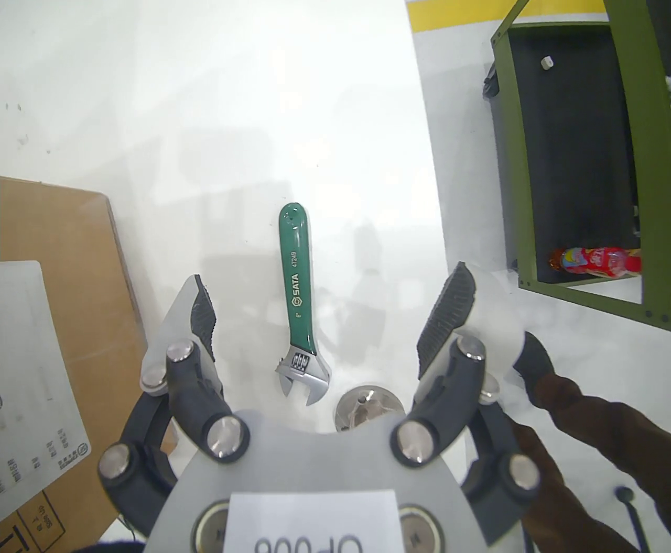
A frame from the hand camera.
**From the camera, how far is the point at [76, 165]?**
20.2 cm

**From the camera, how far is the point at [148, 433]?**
7.0 cm

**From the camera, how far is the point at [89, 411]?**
15.8 cm

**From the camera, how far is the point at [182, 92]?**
18.4 cm

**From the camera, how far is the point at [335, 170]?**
17.8 cm

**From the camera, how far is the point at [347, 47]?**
16.6 cm

